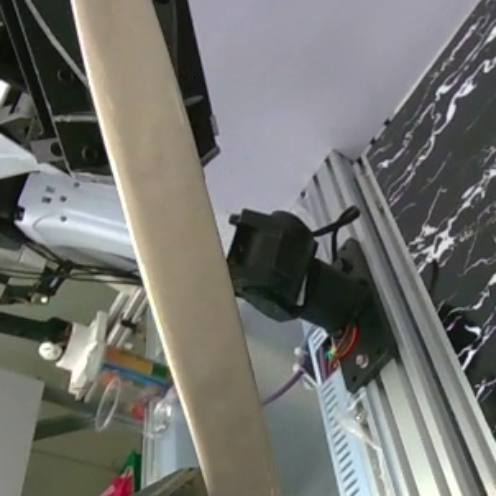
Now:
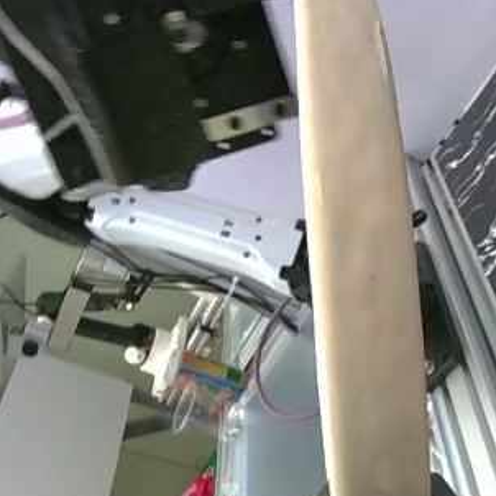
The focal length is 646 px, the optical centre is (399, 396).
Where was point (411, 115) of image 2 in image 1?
[342, 114]
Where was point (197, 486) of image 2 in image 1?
[116, 487]
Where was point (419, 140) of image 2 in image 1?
[349, 140]
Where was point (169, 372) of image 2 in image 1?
[91, 367]
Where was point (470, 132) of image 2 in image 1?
[401, 132]
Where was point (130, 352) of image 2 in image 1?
[45, 347]
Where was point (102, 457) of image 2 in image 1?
[11, 458]
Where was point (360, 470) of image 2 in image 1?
moved
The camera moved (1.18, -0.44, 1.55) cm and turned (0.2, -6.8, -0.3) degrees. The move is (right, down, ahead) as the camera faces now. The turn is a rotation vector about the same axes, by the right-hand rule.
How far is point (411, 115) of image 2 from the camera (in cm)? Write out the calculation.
Match in image 1: (342, 114)
Lens distortion: small
Corrected for the turn = (342, 114) rotated by (-0.2, 6.8, 0.3) degrees = (420, 118)
Shift in x = 420 - 411 = 9 px, too small to triangulate
Estimated depth ≈ 81.7 cm
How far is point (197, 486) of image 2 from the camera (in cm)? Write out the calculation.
Match in image 1: (116, 487)
Lens distortion: small
Corrected for the turn = (116, 487) rotated by (-0.2, 6.8, 0.3) degrees = (203, 484)
Shift in x = 203 - 197 = 6 px, too small to triangulate
Estimated depth ≈ 280.0 cm
